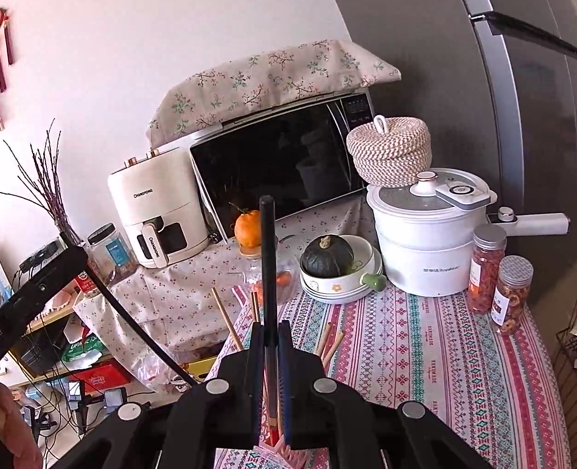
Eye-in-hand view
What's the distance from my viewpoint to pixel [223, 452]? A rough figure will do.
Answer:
12 inches
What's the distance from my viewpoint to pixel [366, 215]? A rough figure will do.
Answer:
31 inches
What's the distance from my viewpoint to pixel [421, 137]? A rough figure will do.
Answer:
17 inches
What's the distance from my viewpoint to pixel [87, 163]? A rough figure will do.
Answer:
31 inches
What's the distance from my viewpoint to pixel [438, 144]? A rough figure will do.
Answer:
27 inches
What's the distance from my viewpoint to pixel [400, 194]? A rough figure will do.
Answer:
19 inches
